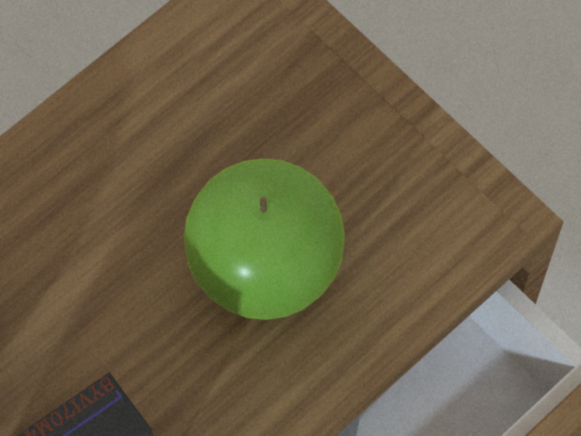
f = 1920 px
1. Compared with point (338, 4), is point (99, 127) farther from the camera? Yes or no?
No.
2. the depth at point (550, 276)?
About 204.6 cm from the camera.
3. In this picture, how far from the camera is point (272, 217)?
75.0 cm.
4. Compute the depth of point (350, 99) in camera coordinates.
About 83.7 cm from the camera.
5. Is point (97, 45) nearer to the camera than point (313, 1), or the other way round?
I'd say point (313, 1).
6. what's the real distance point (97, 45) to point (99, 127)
The distance is about 133.8 cm.
